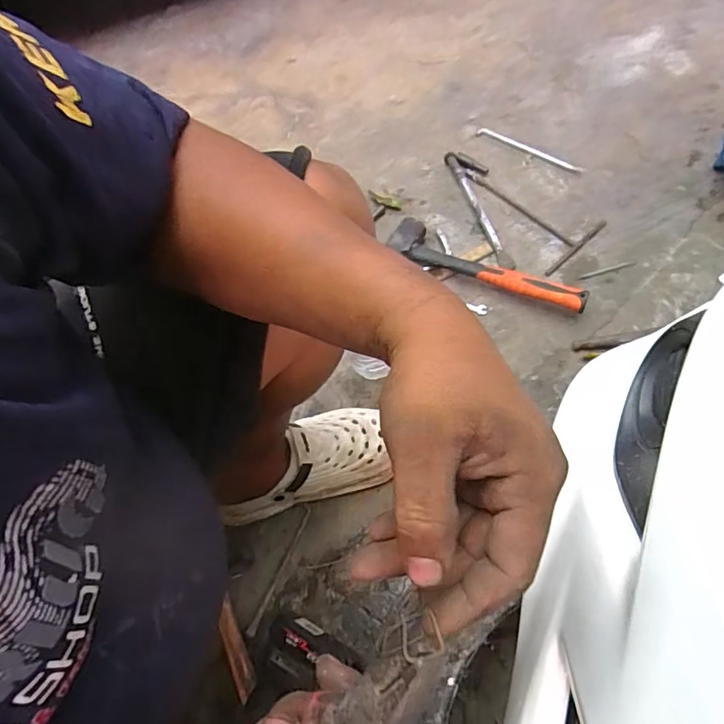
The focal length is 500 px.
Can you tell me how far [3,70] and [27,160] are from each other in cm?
3.1

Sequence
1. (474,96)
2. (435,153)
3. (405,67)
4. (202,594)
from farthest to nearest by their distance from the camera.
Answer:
1. (405,67)
2. (474,96)
3. (435,153)
4. (202,594)

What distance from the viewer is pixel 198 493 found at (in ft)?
1.375

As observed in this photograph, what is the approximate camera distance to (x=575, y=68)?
4.097 ft

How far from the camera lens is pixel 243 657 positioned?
66.8 centimetres

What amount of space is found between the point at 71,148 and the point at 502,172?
98.7 centimetres

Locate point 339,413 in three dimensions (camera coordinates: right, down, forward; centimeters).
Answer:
(-2.5, 8.0, 78.4)

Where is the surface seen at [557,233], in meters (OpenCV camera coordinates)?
(0.402, -0.259, 0.965)

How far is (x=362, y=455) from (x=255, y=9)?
1.287 meters

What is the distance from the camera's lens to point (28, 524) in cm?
23.6

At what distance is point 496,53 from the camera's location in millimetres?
1313

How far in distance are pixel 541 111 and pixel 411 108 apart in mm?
308

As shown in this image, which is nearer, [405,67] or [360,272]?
[360,272]

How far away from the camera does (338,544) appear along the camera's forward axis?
2.462ft

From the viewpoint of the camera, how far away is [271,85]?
4.235 ft

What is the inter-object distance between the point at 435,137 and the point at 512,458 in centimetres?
106.7

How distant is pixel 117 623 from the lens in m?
0.318

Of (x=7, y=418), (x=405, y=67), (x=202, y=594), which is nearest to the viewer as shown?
(x=7, y=418)

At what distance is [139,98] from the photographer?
0.997 feet

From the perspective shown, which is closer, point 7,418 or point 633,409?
point 7,418

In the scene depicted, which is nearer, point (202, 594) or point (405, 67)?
point (202, 594)

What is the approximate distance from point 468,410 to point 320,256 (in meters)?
0.124

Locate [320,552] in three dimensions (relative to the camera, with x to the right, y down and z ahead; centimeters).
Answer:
(-5.2, 28.3, 74.8)
